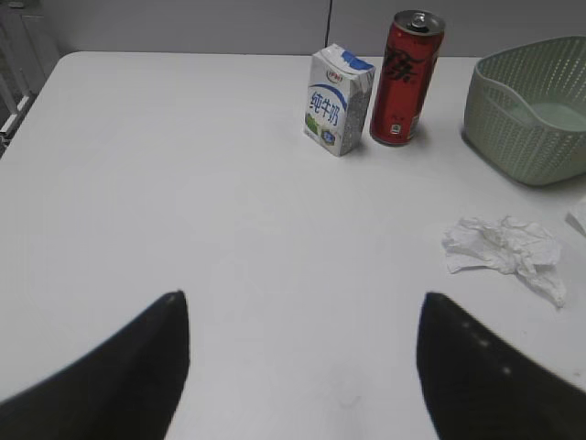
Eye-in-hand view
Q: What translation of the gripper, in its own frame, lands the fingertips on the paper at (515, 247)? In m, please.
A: 0.203 right, 0.115 down, 0.280 forward
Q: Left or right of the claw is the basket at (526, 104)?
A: right
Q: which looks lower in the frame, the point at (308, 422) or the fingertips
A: the point at (308, 422)
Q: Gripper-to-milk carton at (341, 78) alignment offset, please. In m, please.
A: 0.043 right, 0.029 up
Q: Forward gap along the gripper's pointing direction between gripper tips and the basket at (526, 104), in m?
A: 0.345
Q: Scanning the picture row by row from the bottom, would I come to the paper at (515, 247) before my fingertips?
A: no
